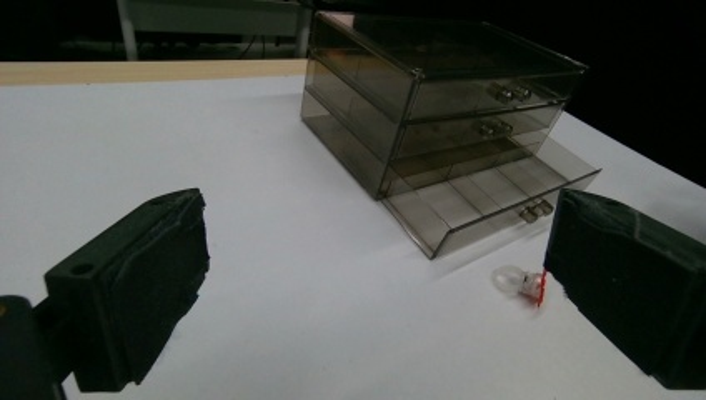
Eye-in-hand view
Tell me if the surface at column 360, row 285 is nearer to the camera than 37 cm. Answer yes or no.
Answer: Yes.
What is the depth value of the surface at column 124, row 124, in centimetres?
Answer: 30.1 cm.
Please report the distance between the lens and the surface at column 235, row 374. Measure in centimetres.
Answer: 17.3 cm.
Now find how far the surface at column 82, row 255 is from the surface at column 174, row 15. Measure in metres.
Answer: 1.782 m.
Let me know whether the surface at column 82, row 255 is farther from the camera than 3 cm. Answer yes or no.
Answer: Yes.
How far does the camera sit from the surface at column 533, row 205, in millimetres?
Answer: 299 mm.
